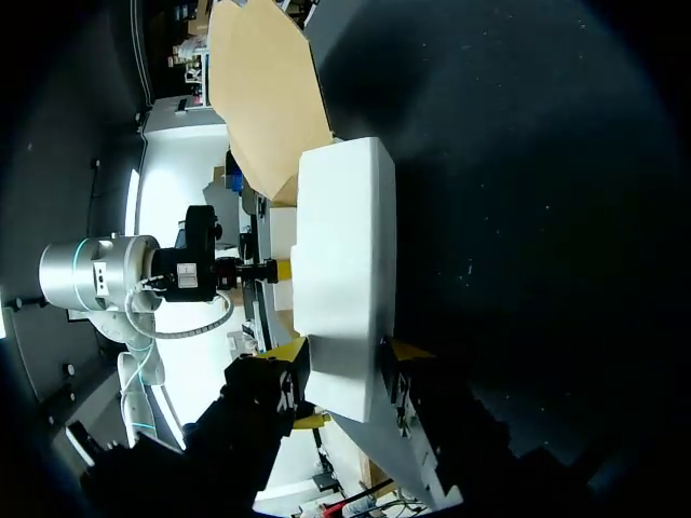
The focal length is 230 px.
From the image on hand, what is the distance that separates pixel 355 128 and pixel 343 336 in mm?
153

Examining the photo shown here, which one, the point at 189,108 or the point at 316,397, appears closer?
the point at 316,397

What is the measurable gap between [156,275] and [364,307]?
23.9 cm

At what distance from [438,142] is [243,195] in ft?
5.847

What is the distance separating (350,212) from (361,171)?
0.020 metres

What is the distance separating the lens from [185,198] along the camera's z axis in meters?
2.567

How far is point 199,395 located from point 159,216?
8.976 ft

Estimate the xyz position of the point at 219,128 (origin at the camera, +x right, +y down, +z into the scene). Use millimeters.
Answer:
(-1976, -2013, 2669)

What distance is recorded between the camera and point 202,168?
2.677 metres

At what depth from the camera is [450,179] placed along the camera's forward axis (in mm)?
94

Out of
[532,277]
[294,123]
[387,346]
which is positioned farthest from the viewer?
[294,123]

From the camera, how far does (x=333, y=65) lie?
0.186 metres

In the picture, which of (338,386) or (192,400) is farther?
(192,400)

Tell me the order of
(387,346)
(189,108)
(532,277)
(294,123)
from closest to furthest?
(532,277)
(387,346)
(294,123)
(189,108)

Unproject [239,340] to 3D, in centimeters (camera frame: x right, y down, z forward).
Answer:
(-158.6, 117.3, 289.7)

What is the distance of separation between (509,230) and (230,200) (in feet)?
10.304

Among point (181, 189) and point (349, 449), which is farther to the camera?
point (181, 189)

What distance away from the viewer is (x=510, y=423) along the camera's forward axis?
0.063m

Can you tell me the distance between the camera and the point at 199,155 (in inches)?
103.27

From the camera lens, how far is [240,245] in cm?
130.7

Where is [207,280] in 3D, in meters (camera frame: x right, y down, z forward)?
(-0.155, 0.022, 0.217)

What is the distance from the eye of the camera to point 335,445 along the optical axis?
2198 mm

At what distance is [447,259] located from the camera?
0.101m
